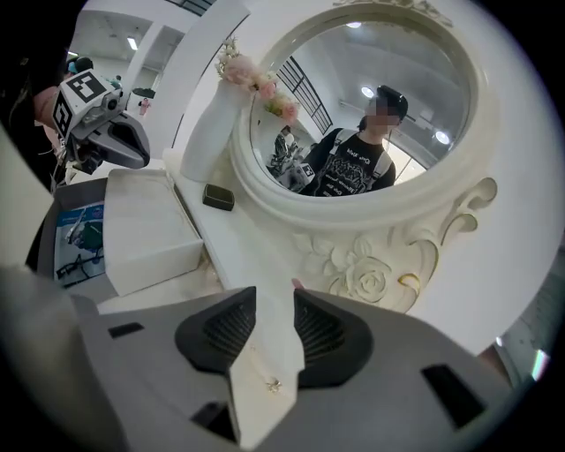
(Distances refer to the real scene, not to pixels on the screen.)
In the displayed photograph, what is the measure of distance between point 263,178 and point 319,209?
0.131 metres

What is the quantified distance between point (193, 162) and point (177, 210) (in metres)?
0.130

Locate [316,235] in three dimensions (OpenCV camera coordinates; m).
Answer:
(0.060, 0.014, 0.207)

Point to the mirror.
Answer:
(372,116)

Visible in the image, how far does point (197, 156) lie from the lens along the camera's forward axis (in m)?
0.256

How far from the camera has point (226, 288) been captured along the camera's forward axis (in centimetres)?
15.4

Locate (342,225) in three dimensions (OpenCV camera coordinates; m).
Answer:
(0.088, -0.001, 0.172)

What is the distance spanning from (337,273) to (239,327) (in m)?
0.161

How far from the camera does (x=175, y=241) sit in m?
0.166

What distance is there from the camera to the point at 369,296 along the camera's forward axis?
15.3 cm

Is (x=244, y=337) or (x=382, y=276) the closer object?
(x=244, y=337)

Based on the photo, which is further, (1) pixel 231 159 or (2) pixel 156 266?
(1) pixel 231 159

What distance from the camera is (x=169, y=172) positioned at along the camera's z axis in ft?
0.868

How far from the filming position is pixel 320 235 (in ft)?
0.669

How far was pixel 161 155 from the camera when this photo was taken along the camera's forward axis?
30.2 cm

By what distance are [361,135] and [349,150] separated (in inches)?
3.95

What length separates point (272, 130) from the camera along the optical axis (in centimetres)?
33.5

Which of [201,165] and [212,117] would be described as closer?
[212,117]
